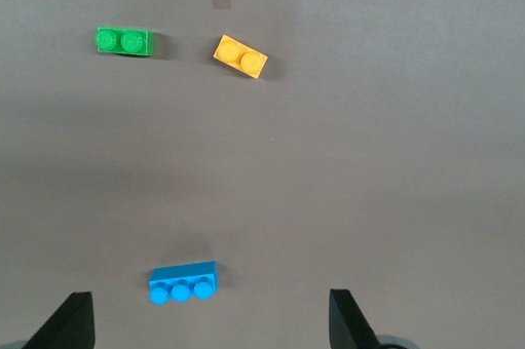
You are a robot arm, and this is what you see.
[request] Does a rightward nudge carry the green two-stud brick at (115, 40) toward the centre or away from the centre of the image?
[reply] Toward the centre
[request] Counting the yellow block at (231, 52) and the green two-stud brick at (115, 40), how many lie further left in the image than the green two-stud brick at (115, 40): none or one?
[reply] None
